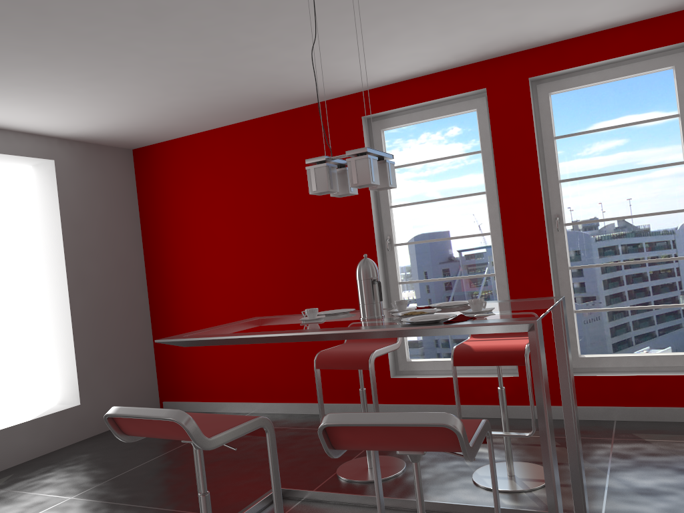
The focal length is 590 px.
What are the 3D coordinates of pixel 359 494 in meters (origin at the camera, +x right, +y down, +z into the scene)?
(0.10, 1.29, 3.21)

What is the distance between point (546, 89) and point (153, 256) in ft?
12.6

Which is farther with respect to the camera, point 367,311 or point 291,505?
point 291,505

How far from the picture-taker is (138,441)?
4782 millimetres

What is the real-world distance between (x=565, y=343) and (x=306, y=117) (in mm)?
3108

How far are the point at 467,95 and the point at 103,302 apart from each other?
3.63 metres

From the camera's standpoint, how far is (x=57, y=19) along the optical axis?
291cm

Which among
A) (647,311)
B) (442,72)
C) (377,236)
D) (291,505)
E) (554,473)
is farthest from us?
(377,236)

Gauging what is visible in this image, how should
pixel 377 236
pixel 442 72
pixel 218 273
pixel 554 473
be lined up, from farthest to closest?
pixel 218 273, pixel 377 236, pixel 442 72, pixel 554 473

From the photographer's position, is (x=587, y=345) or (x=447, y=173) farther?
(x=447, y=173)

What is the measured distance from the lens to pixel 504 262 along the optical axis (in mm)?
4392

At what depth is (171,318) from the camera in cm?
574

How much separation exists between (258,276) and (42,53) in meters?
2.53

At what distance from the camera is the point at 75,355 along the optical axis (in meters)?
5.06

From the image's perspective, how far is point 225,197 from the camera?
17.7 feet

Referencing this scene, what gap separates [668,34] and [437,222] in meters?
1.96

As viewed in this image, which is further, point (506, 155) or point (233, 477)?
point (506, 155)

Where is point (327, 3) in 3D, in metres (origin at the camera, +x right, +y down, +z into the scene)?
(-0.07, -1.31, 3.07)

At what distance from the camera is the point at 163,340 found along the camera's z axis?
2702 mm

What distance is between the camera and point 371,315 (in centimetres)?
259

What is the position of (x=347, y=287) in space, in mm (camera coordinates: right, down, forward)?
(47, 255, 4864)

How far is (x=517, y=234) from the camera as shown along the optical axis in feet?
13.9

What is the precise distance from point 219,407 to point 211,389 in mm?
187
